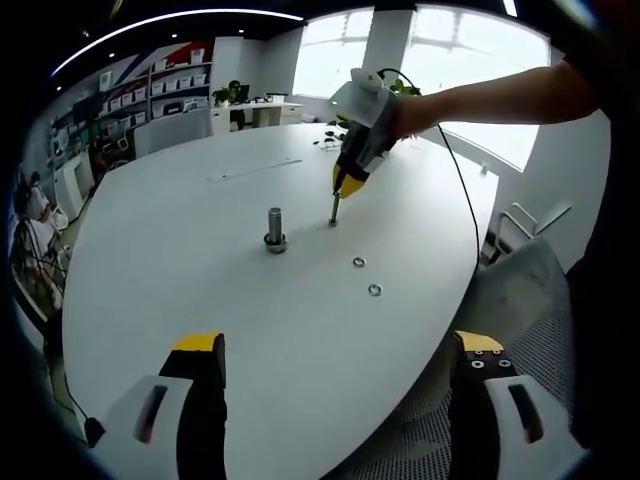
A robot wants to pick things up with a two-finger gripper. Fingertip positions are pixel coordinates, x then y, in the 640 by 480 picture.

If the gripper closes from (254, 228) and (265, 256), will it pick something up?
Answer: No

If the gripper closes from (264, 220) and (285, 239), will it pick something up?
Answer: Yes

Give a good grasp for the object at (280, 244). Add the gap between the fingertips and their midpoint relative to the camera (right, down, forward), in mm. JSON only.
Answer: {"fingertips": [[259, 229], [290, 231]], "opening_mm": 46, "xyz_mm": [-82, -21, 293]}

